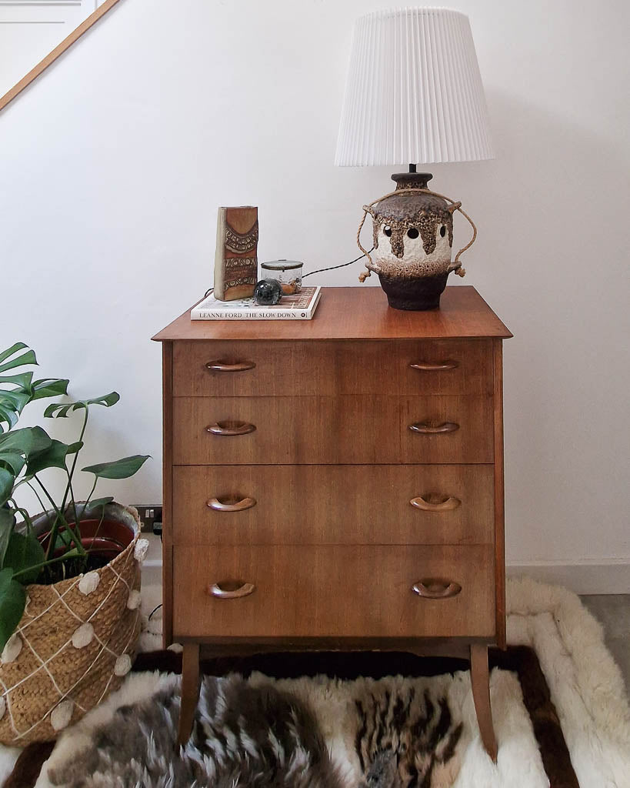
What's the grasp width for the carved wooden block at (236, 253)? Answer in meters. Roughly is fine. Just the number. 0.09
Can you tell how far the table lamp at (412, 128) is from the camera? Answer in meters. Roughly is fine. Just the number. 2.16
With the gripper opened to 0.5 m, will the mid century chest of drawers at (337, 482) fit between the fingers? no
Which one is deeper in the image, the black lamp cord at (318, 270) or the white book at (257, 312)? black lamp cord
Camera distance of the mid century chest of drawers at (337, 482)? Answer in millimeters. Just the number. 2112
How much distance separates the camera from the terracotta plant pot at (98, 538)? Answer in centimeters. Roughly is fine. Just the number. 251
